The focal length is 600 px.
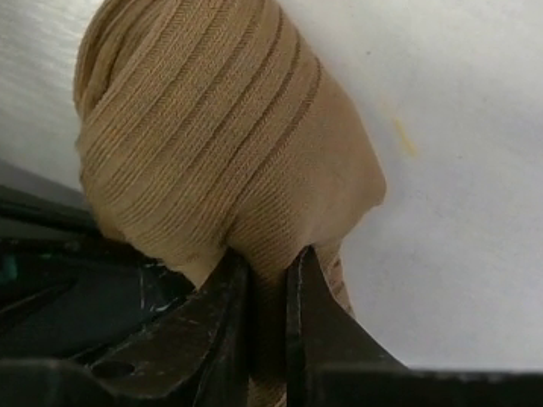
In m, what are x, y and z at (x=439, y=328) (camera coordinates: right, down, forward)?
(0.054, 0.040, 0.192)

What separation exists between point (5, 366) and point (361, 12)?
5.75 inches

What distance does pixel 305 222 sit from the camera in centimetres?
13.1

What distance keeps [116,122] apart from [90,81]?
2.3 centimetres

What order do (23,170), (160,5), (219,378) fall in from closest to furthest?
(219,378), (160,5), (23,170)

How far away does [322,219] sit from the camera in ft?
0.449

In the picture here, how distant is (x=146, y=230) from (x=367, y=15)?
85 mm

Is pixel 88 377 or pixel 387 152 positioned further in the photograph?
pixel 387 152

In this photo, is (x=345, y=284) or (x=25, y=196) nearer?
(x=25, y=196)

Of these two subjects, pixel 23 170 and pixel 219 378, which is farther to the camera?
pixel 23 170

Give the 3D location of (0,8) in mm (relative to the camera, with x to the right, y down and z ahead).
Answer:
(-69, -50, 153)

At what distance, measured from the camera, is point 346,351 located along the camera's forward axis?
83 mm

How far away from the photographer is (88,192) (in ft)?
0.421

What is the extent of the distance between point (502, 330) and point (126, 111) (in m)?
0.142

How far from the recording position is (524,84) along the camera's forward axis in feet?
0.563

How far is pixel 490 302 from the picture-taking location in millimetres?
191

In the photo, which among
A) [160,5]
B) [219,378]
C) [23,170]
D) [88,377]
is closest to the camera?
[88,377]

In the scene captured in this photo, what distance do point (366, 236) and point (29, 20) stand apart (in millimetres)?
111

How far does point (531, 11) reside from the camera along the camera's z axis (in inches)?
6.52

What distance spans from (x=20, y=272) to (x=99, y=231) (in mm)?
20

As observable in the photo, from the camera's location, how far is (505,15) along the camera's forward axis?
165 millimetres

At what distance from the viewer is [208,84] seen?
11.7 centimetres

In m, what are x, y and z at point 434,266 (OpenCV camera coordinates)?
(0.051, 0.020, 0.185)
